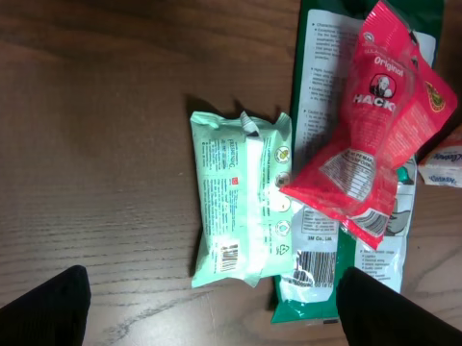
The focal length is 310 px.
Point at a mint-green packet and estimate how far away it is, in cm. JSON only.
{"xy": [242, 145], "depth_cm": 22.1}
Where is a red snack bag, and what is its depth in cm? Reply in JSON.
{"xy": [397, 101], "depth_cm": 21.2}
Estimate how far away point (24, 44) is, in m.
0.199
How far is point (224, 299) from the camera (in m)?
0.260
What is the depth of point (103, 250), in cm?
22.8
